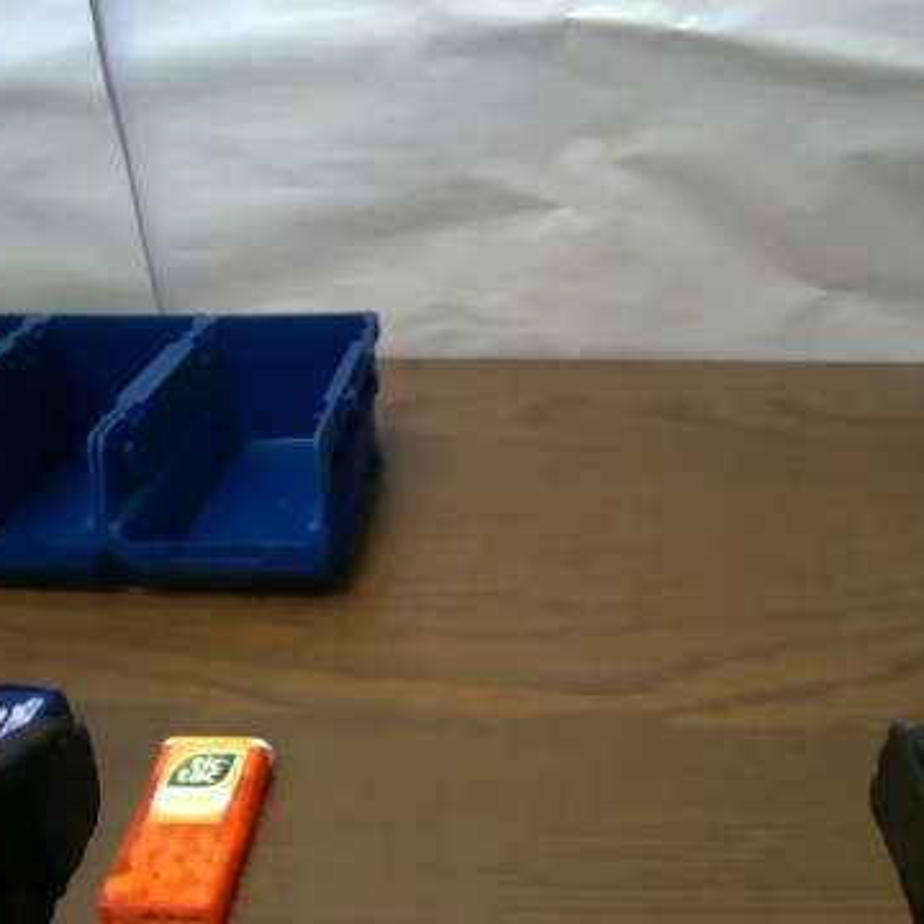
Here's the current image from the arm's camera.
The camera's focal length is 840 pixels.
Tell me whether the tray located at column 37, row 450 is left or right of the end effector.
Pretty sure it's left.
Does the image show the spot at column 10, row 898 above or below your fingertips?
In the image, the spot at column 10, row 898 is below the fingertips.
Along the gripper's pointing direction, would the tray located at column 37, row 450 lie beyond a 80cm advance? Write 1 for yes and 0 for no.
0
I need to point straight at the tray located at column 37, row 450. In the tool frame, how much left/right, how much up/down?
Move 25.8cm to the left and 13.5cm down.
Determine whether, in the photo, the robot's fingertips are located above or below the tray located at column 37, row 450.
The robot's fingertips appear below the tray located at column 37, row 450 in the photo.
